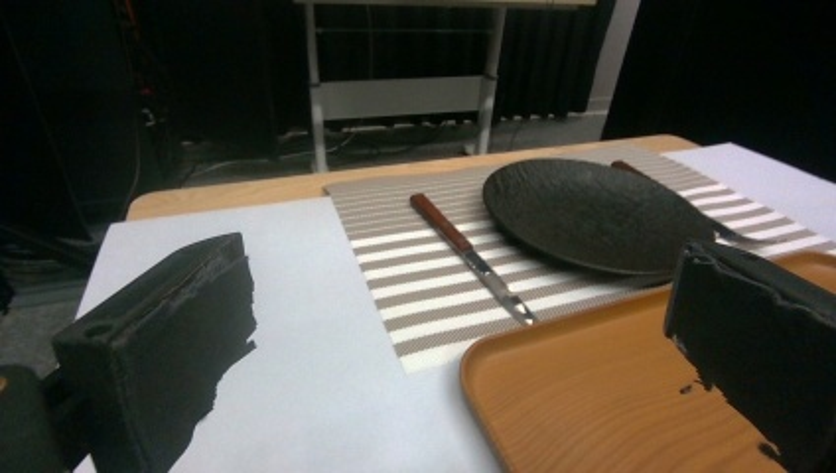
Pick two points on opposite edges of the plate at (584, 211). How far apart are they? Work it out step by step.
True size ≈ 19.0 cm
Edge pixels: (483, 188), (688, 239)
Size in pixels = sqrt((688 - 483)^2 + (239 - 188)^2) = 211 px
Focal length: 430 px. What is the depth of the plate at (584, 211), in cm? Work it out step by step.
Distance = focal length * true size / size in pixels = 430 * 19.0 / 211 = 38.7 cm
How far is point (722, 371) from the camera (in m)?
0.076
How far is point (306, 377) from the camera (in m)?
0.257
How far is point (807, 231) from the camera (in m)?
0.429
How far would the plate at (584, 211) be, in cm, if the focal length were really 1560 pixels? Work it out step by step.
Distance = focal length * true size / size in pixels = 1560 * 19.0 / 211 = 140.5 cm
